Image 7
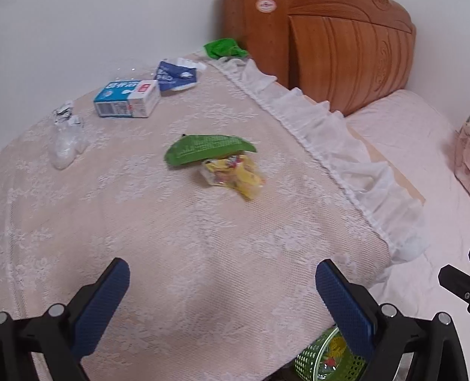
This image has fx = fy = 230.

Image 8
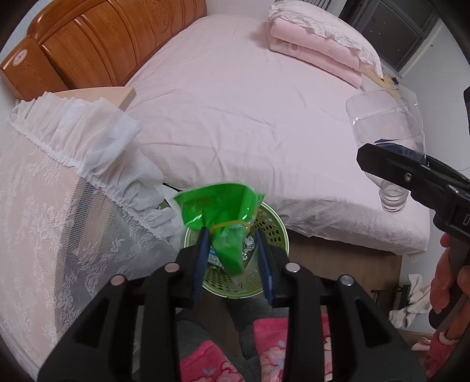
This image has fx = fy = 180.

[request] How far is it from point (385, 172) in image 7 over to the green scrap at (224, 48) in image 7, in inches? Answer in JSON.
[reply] {"answer_in": 16.5}
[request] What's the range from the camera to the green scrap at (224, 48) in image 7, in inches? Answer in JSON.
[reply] {"answer_in": 18.0}
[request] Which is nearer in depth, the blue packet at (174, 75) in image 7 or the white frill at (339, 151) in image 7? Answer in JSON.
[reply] {"answer": "white frill"}
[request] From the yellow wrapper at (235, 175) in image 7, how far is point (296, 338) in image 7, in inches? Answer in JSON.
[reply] {"answer_in": 7.2}
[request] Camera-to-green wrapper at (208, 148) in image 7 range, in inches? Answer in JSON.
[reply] {"answer_in": 10.8}
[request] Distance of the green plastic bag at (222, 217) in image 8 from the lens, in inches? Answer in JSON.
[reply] {"answer_in": 4.5}
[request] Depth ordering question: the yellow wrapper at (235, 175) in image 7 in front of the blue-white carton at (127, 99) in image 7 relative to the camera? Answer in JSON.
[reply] {"answer": true}
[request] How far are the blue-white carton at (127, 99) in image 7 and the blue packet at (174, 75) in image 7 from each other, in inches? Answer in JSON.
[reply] {"answer_in": 4.0}
